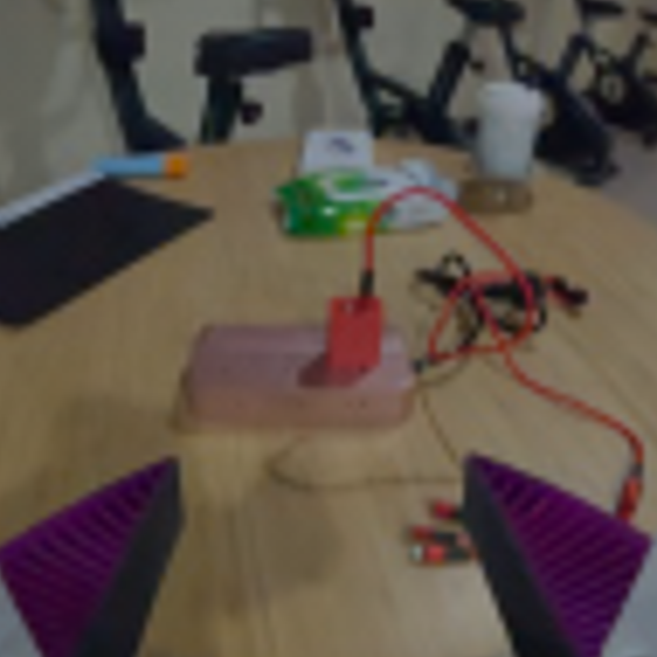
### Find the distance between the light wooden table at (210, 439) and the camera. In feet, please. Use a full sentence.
Measured from the camera, the light wooden table at (210, 439) is 1.4 feet away.

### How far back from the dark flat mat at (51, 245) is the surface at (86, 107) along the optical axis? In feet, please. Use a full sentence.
Along the optical axis, the surface at (86, 107) is offset behind the dark flat mat at (51, 245) by 4.4 feet.

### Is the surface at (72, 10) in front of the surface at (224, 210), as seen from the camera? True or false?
false

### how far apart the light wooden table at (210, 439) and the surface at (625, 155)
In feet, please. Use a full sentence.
The light wooden table at (210, 439) and the surface at (625, 155) are 13.8 feet apart.

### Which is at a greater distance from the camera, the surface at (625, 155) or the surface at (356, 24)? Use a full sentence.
Of the surface at (625, 155) and the surface at (356, 24), the one with the larger depth is the surface at (625, 155).

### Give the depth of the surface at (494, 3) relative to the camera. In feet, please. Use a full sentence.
The distance from the camera to the surface at (494, 3) is 6.2 feet.

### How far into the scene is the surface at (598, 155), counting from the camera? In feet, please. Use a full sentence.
The range from the camera to the surface at (598, 155) is 10.0 feet.

